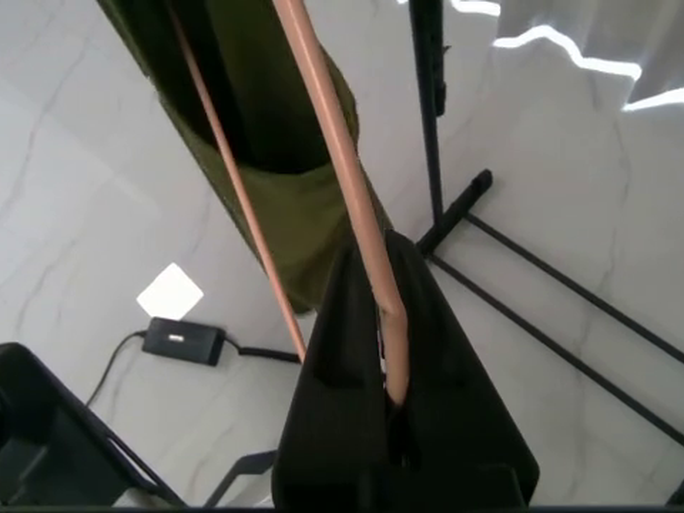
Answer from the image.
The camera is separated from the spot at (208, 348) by 1186 millimeters.
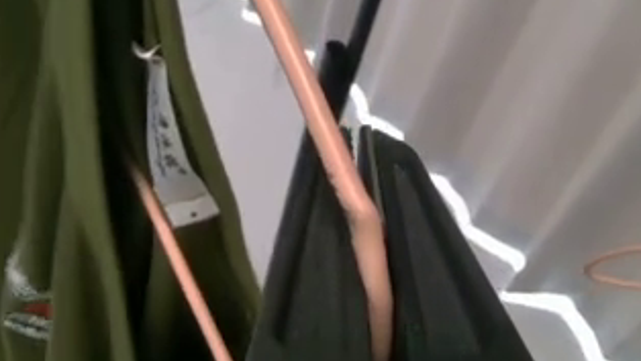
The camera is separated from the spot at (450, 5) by 1427 millimeters.
